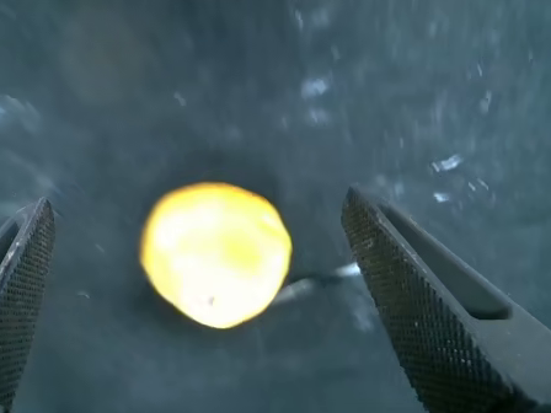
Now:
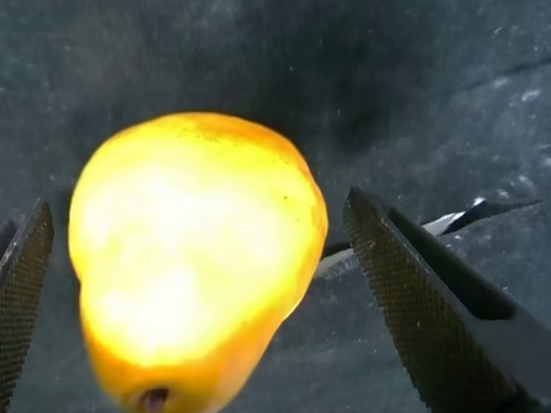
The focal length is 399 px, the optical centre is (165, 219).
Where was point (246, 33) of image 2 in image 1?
[241, 148]
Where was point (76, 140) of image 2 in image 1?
[143, 198]
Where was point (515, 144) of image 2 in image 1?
hidden
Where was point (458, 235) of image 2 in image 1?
hidden
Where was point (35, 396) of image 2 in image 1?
[79, 389]
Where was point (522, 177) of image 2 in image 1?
hidden
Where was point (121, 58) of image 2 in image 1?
[174, 155]
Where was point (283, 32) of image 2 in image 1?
[260, 148]
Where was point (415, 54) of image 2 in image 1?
[330, 164]
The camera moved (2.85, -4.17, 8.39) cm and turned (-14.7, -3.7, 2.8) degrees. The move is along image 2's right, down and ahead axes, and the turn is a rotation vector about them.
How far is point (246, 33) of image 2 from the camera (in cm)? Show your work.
Match in image 1: (241, 148)
Lens distortion: small
Without the rotation = (241, 148) rotated by (14.7, 3.7, -2.8) degrees = (269, 28)
Disparity in x = 269 − 246 = 23 px
Pixels from centre = 269 − 165 = 104 px
Depth = (focal length × move right − pixels from centre × move ahead) ÷ disparity = (399 × 2.85 − 104 × 8.39) ÷ 23 = (1137.15 − 872.56) ÷ 23 = 264.59 ÷ 23 = 11.5 cm
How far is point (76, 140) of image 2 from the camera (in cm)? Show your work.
Match in image 1: (143, 198)
Lens distortion: small
Without the rotation = (143, 198) rotated by (14.7, 3.7, -2.8) degrees = (165, 92)
Disparity in x = 165 − 76 = 89 px
Pixels from centre = 165 − 165 = 0 px
Depth = (focal length × move right − pixels from centre × move ahead) ÷ disparity = (399 × 2.85 − 0 × 8.39) ÷ 89 = (1137.15 − 0) ÷ 89 = 1137.15 ÷ 89 = 12.8 cm
